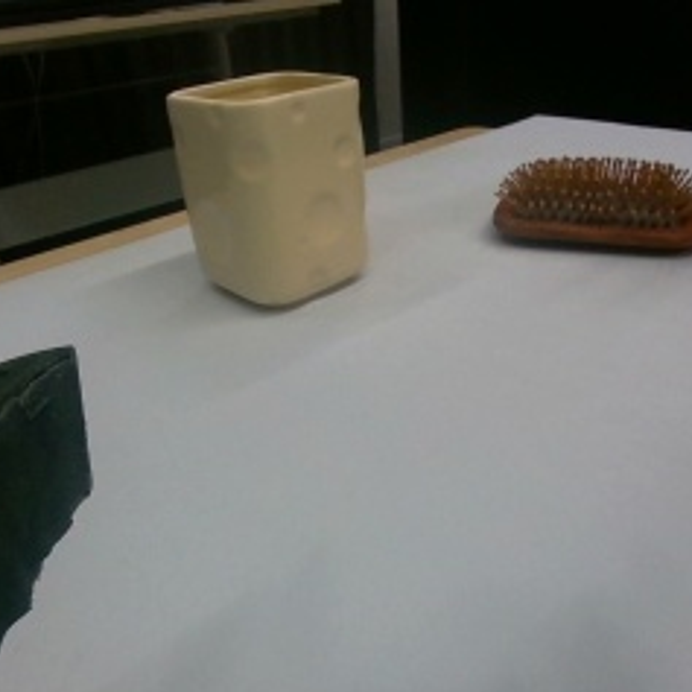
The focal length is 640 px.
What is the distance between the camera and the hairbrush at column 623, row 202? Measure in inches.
About 14.5 in from the camera.
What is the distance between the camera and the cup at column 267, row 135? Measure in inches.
About 11.8 in from the camera.
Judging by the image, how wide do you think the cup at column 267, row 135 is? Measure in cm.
About 10.0 cm.
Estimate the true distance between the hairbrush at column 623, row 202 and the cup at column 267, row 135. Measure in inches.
About 8.4 in apart.
